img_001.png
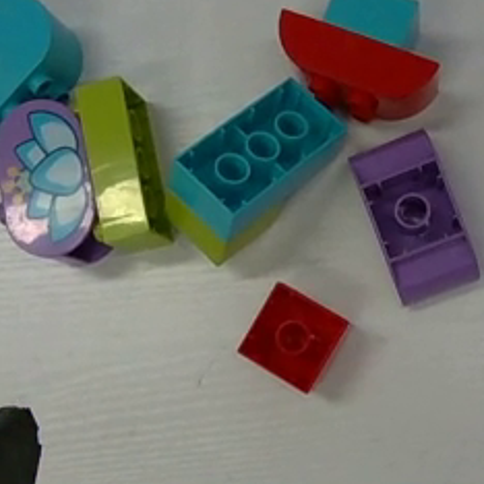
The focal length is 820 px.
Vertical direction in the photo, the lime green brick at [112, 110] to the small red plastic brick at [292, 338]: down.
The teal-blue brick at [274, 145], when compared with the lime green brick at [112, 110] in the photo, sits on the right.
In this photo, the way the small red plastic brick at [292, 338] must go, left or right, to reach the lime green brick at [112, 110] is left.
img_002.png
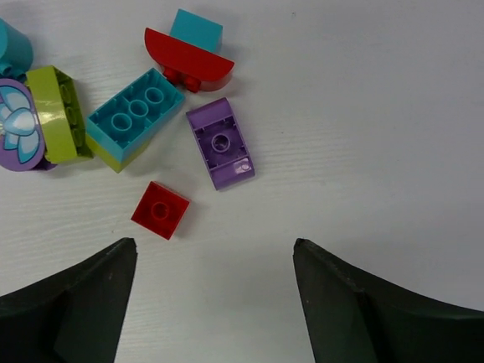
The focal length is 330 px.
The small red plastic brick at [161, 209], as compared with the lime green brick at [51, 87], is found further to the right in the image.
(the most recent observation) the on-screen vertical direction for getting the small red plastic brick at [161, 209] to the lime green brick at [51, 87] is up
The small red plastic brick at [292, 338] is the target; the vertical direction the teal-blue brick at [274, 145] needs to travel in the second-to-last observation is down.
